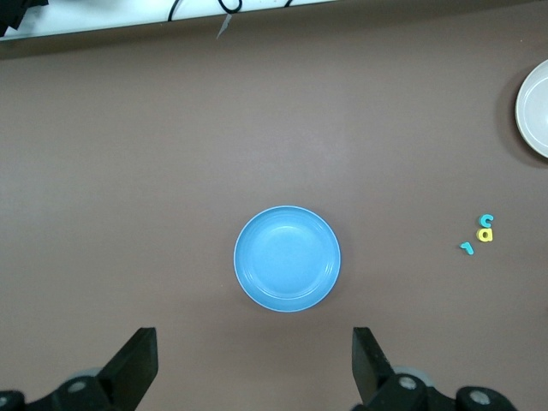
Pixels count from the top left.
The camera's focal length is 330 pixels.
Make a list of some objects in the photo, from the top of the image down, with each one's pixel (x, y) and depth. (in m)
- yellow letter: [484, 235]; 0.618 m
- blue plate: [287, 259]; 0.628 m

